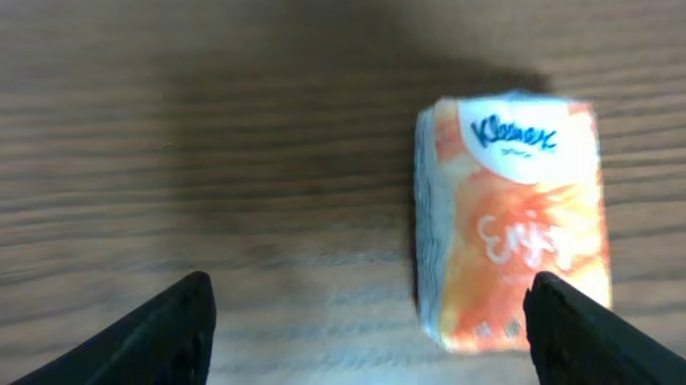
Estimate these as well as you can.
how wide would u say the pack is 5.7 cm
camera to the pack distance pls 12.4 cm
